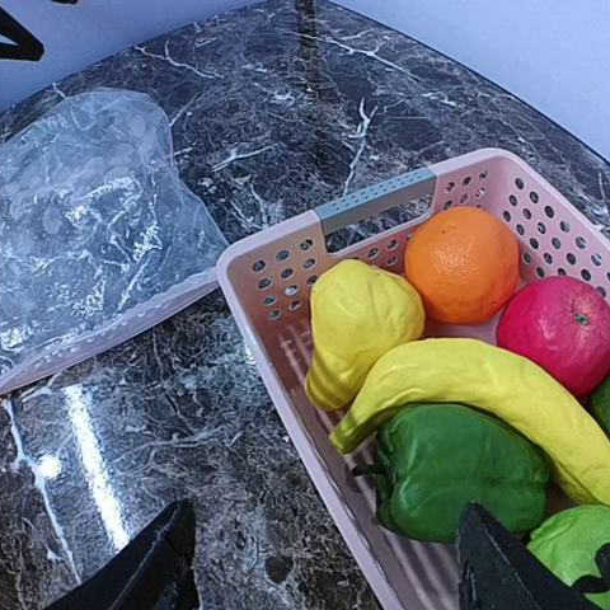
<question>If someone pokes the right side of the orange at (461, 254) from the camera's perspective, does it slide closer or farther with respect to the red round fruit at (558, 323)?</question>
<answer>farther</answer>
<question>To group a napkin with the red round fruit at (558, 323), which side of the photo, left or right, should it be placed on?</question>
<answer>right</answer>
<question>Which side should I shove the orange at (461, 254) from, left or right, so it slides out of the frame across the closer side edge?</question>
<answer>left</answer>
